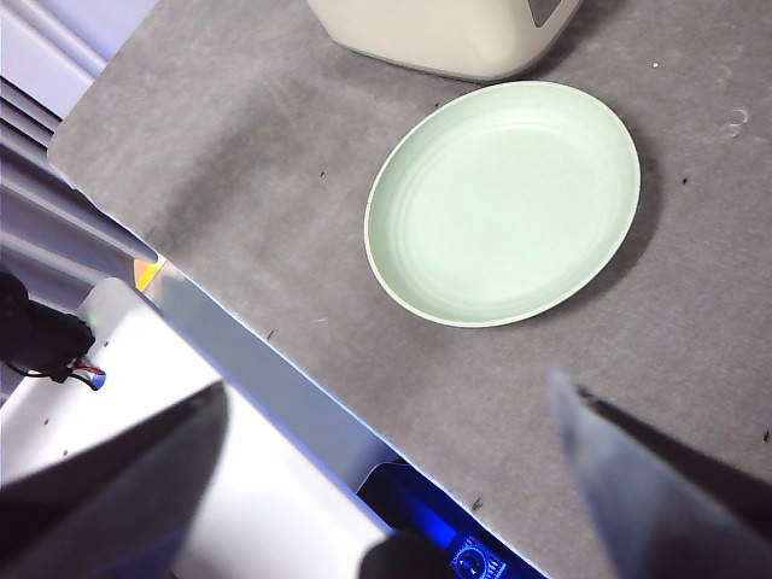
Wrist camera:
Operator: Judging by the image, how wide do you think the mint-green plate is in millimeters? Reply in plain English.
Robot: 195 mm or so.
